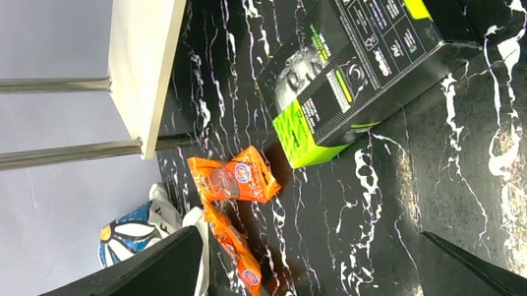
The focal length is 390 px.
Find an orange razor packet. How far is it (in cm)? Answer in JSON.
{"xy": [242, 179], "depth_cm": 48.8}
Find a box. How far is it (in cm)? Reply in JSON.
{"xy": [386, 31], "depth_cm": 26.0}
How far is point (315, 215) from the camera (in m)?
0.439
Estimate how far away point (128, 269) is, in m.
0.098
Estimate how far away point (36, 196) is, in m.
0.679
